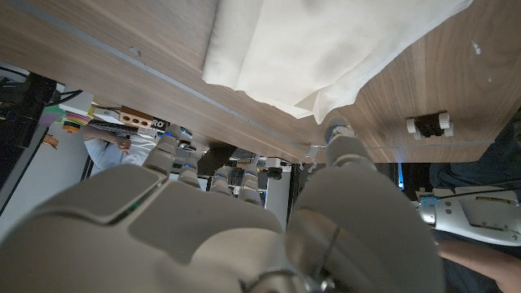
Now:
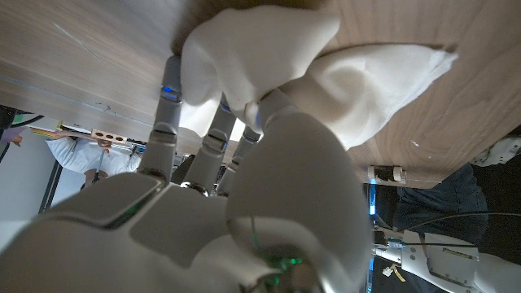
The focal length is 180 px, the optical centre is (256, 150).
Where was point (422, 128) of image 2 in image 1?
[492, 4]
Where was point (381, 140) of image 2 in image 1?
[432, 50]
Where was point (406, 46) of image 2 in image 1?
out of view
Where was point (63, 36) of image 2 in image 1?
out of view
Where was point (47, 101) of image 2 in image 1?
[86, 45]
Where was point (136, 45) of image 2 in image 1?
out of view
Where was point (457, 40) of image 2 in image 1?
out of view
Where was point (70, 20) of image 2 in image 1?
out of view
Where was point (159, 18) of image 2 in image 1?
out of view
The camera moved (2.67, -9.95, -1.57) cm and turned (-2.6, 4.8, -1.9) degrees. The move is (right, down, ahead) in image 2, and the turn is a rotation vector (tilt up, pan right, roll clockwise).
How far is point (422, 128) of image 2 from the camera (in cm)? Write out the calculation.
Same point in image 1: (492, 4)
Lens distortion: small, but non-square pixels can throw off triangulation
Estimated depth ≈ 18.9 cm
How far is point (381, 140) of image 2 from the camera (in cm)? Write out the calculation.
Same point in image 1: (432, 50)
Lens distortion: small, but non-square pixels can throw off triangulation
Estimated depth ≈ 23.9 cm
